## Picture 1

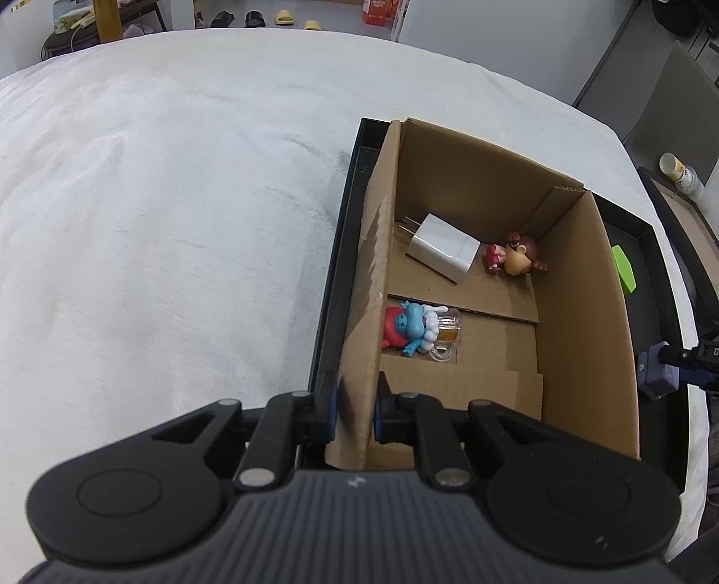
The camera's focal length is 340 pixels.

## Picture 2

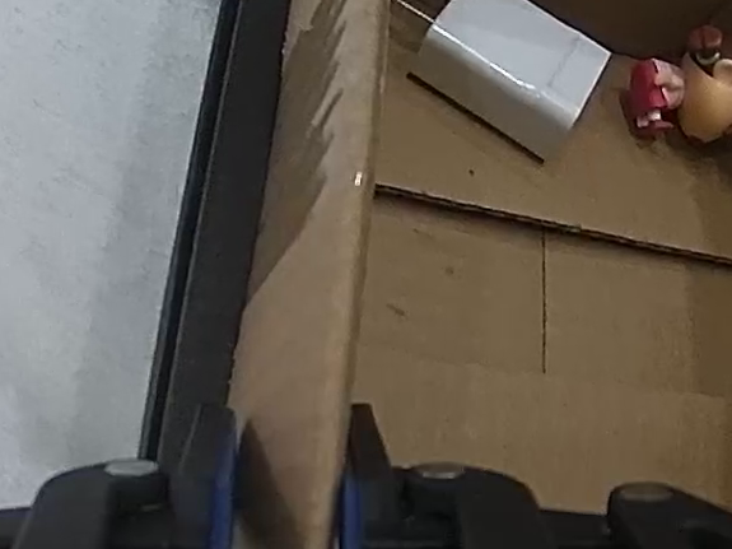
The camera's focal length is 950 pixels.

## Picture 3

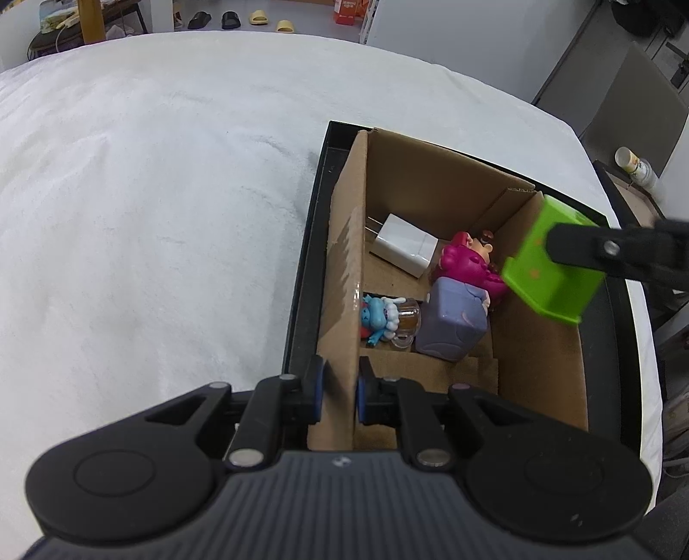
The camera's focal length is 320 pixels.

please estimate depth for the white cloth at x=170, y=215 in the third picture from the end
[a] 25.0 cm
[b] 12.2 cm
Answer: [a]
